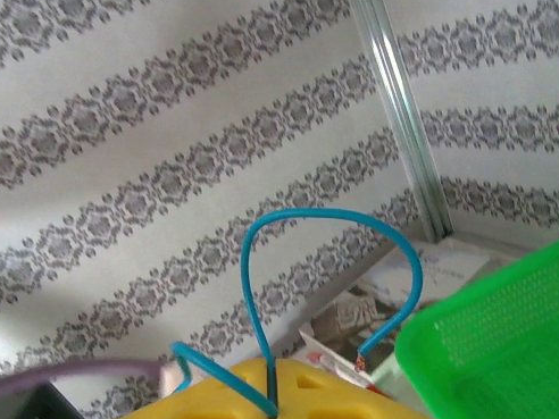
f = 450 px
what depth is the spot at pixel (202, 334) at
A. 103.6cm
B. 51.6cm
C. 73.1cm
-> C. 73.1cm
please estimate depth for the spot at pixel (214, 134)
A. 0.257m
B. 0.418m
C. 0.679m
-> C. 0.679m
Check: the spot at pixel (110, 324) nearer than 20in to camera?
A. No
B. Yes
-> A. No
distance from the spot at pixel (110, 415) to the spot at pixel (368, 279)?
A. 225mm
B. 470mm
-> B. 470mm
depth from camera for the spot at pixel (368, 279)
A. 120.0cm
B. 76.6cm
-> B. 76.6cm
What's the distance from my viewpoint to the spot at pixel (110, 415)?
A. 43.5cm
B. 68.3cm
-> B. 68.3cm
